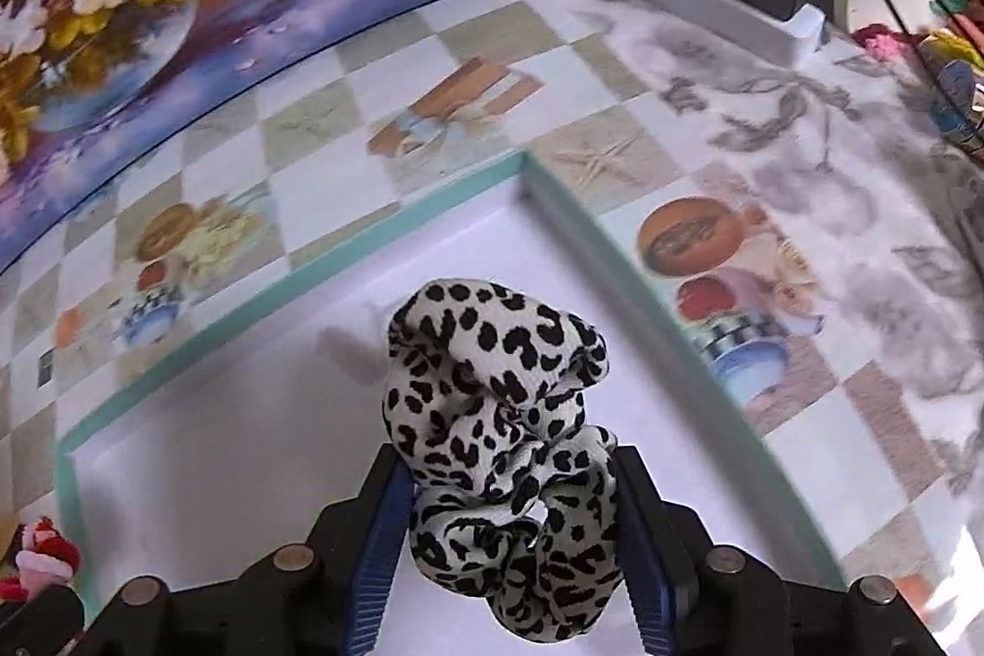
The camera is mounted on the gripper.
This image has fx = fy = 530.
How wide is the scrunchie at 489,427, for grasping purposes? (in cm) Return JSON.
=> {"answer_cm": 4.2}
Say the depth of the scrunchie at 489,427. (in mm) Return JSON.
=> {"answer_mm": 103}
